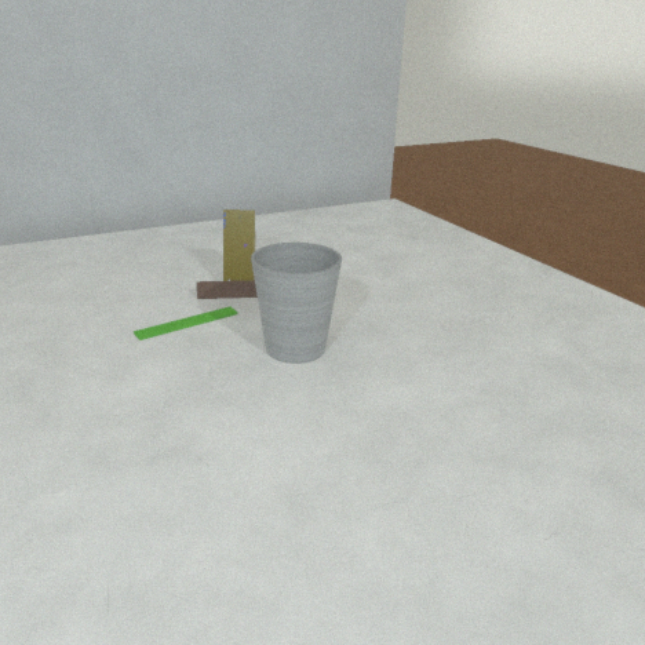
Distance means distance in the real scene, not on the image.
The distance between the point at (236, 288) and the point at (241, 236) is 7 cm.
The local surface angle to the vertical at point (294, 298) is 8°.
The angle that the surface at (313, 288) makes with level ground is 82°.
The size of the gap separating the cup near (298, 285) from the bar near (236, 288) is 10 cm.
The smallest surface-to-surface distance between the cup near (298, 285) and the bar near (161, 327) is 7 cm.
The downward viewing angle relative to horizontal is 27°.
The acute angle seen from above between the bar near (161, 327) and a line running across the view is 36°.
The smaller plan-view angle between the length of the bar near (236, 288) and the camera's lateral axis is 8°.
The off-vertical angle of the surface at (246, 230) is 18°.
